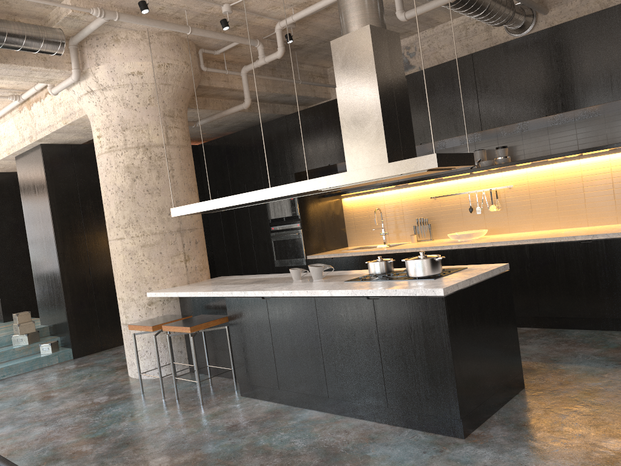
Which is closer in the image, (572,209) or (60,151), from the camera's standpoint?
(572,209)

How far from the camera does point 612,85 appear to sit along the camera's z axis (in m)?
4.97

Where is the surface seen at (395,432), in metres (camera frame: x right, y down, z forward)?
(0.56, 1.33, 3.57)

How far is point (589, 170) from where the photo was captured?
6.11 meters

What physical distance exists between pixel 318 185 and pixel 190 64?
276 centimetres

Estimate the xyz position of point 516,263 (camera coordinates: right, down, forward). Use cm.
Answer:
(221, 32, 577)

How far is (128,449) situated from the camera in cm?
393

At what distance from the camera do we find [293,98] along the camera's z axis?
8.14 meters

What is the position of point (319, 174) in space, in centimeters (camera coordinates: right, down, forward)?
(14, -90, 826)

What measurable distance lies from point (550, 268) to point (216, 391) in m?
3.57

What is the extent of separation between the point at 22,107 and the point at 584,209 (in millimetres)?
7327

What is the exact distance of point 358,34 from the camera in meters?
3.85

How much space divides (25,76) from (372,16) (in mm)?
3697

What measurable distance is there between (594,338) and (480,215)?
7.79ft

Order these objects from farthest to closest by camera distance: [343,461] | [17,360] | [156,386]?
[17,360], [156,386], [343,461]

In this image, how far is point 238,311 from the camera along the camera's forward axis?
15.3ft

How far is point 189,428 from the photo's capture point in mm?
4193

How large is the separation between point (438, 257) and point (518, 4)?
4.15m

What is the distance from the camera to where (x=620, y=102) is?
5.15m

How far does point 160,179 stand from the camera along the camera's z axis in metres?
5.85

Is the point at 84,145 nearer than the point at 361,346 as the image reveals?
No

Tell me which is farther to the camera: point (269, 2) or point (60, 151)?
point (60, 151)

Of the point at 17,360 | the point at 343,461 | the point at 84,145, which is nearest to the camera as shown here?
the point at 343,461
